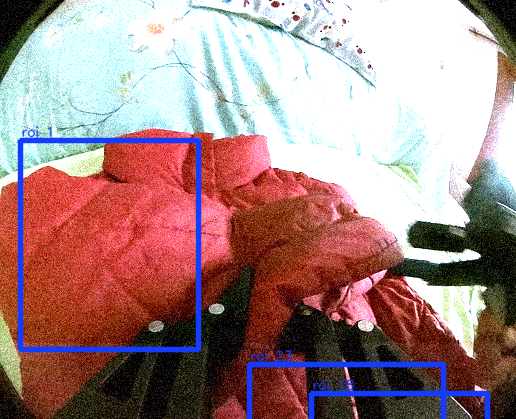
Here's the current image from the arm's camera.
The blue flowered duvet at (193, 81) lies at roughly 25.2 centimeters from the camera.
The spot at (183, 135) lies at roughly 24.4 centimeters from the camera.
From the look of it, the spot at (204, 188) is 22.2 centimeters from the camera.
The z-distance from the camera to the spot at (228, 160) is 25.5 centimeters.
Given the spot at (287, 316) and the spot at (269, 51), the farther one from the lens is the spot at (269, 51).
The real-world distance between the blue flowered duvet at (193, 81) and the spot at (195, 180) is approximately 17.4 centimeters.
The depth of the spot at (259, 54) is 26.2 centimeters.
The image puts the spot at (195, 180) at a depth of 22.3 centimeters.
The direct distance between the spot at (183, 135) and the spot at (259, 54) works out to 19.6 centimeters.
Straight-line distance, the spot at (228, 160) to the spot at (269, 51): 22.2 centimeters.
